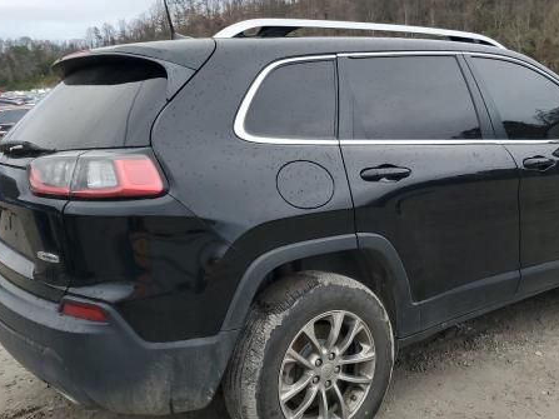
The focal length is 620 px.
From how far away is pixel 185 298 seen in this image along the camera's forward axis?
2.24 meters

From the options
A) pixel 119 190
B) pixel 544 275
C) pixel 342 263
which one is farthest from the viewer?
pixel 544 275

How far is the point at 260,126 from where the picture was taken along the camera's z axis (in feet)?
8.15

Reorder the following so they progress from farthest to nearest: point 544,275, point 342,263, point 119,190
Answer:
point 544,275
point 342,263
point 119,190

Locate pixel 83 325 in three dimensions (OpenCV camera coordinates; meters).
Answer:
(-0.68, 0.41, 2.21)

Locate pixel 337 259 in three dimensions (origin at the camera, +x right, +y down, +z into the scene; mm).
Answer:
(257, 223, 2751)

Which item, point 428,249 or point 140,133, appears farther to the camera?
point 428,249

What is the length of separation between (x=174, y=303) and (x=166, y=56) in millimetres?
969

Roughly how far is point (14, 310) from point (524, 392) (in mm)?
2400

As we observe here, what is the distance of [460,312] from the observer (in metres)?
3.07

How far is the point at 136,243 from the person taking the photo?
218cm

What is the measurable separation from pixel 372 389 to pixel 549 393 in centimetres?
102

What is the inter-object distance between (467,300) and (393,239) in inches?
25.6

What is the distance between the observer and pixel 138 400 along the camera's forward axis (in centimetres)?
229

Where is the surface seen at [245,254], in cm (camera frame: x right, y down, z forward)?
(-12, 17, 232)

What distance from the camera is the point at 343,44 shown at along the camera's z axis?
2.86m

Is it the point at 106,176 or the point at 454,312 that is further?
the point at 454,312

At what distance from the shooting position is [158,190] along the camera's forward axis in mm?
2209

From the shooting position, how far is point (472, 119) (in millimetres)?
3126

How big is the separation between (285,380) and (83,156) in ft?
3.83

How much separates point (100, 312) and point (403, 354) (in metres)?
2.01

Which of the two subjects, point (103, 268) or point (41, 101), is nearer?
point (103, 268)

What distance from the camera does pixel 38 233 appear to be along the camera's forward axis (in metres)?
2.37
